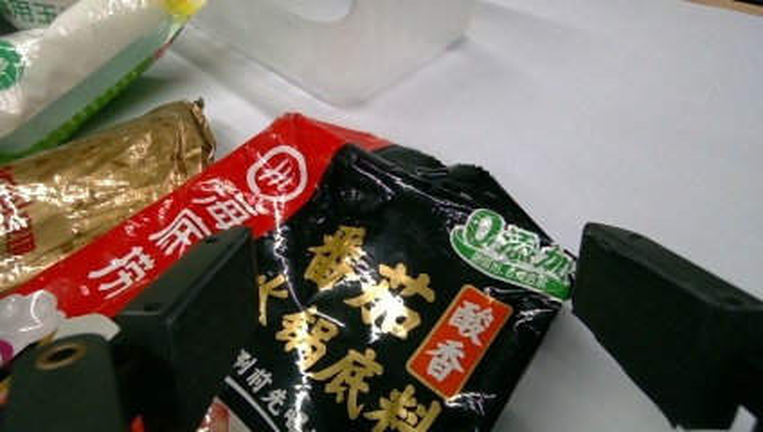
<question>Which vertical direction in the image is the black noodle packet at (416, 274) from the gold packet at (74, 188)? Answer up or down.</question>
<answer>down</answer>
<question>hey, in this photo is the orange label on the left or right side of the gold packet at (74, 188)?</question>
<answer>right</answer>
<question>With respect to the picture, does the orange label head down or up to reach the black noodle packet at (416, 274)?</question>
<answer>up</answer>
<question>To get to the gold packet at (74, 188) in this view, which way must the black noodle packet at (416, 274) slide, left or right?</question>
<answer>left</answer>
